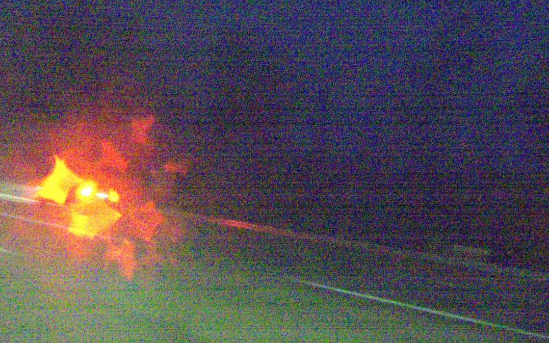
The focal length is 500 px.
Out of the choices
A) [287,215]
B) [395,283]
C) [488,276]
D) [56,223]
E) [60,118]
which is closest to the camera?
[395,283]

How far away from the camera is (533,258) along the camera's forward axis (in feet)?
82.6

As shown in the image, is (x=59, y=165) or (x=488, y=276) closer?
(x=488, y=276)

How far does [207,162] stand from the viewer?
39.8 metres

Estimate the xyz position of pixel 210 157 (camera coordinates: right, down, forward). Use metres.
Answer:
(-4.88, -0.98, 39.76)

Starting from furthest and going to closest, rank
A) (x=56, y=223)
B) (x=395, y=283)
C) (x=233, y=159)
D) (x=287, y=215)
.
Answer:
(x=233, y=159) > (x=287, y=215) > (x=56, y=223) > (x=395, y=283)

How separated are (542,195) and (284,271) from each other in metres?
18.2

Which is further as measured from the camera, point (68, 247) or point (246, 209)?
point (246, 209)

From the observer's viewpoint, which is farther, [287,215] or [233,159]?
[233,159]

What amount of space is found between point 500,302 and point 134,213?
25698 mm

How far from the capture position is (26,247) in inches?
400

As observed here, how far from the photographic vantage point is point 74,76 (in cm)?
4743

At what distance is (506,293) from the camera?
1540cm

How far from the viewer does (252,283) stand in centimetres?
913

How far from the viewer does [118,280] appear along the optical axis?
307 inches

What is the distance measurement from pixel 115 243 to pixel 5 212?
7.45 m

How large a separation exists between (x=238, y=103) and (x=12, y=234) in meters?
41.9

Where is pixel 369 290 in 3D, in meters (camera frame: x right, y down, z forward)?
(1.86, 2.23, 9.57)

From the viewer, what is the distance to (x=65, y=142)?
46.9 m

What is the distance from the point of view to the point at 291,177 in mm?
37277

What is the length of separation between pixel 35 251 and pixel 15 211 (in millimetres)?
8260

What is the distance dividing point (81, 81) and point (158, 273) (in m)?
42.3

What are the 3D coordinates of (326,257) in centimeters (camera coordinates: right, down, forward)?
(253, 401, 2404)
